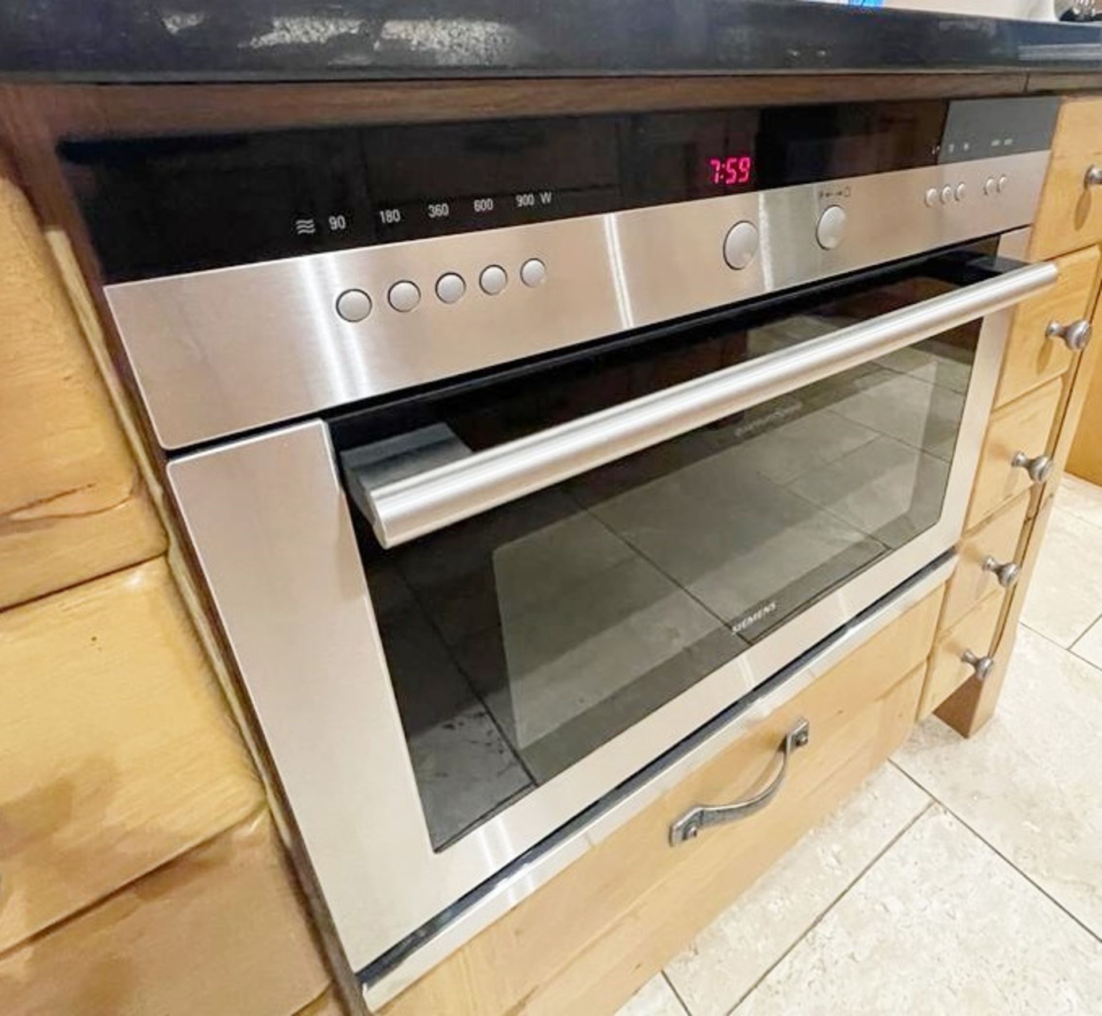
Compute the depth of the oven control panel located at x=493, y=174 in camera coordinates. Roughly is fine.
40 centimetres

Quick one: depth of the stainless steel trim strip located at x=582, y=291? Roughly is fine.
44 centimetres

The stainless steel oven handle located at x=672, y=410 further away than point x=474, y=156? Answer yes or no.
yes

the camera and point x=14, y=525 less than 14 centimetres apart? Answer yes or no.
no

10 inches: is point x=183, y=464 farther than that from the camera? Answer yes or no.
yes

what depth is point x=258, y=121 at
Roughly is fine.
34 centimetres

